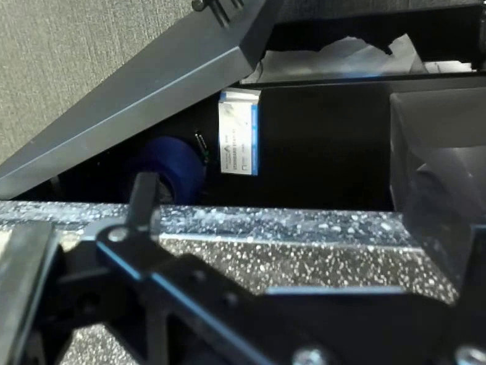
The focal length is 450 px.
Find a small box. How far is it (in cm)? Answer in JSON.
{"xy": [238, 133], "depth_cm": 64.4}
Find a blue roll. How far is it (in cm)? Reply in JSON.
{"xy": [183, 167], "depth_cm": 66.3}
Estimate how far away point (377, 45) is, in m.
0.938
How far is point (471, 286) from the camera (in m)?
0.091
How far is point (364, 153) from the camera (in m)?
0.643
